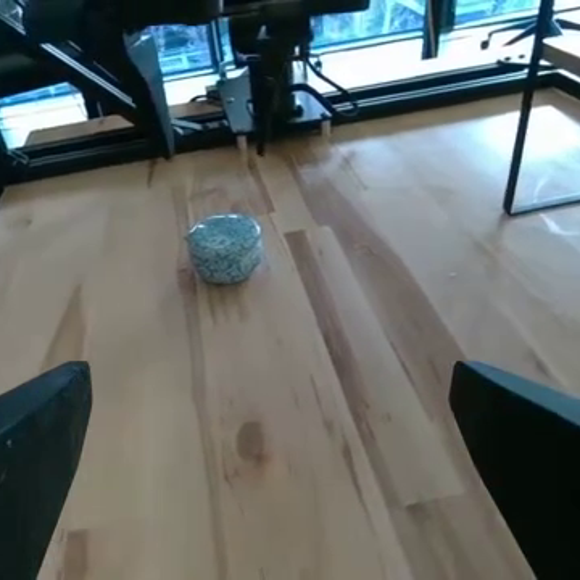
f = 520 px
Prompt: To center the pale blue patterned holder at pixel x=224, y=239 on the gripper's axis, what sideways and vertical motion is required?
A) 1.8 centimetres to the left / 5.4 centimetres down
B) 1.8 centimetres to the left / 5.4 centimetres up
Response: A

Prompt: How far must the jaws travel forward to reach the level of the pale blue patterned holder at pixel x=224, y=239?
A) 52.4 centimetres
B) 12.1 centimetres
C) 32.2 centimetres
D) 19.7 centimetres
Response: C

